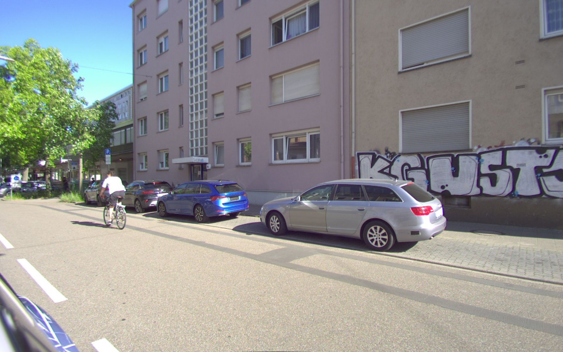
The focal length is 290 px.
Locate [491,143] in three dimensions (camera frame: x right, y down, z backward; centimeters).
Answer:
(614, -87, -838)

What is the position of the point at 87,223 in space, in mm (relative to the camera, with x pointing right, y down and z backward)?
(-7129, 1753, -11013)

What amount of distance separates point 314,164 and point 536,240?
742cm

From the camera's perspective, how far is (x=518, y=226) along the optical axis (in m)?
7.97

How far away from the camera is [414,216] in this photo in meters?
5.71

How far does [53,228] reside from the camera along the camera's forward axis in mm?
9617

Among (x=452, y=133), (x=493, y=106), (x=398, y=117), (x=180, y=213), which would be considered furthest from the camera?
(x=180, y=213)

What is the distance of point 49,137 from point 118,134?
7604 mm

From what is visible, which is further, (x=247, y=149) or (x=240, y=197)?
(x=247, y=149)

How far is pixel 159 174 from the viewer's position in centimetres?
2142

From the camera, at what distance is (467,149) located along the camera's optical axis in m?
8.86

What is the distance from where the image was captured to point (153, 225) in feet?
33.4

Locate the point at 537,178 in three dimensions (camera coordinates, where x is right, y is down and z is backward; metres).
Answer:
(6.90, 0.09, -7.74)

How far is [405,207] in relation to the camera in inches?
229

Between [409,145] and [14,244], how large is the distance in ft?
38.1

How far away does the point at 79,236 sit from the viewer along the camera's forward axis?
8273 millimetres

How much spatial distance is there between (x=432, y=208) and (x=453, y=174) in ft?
13.4

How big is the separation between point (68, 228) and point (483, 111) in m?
13.4

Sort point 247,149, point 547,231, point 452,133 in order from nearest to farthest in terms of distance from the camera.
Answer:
1. point 547,231
2. point 452,133
3. point 247,149

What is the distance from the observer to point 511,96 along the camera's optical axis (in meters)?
8.07

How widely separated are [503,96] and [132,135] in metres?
30.0

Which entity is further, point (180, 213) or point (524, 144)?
point (180, 213)

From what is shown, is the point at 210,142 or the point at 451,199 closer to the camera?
the point at 451,199
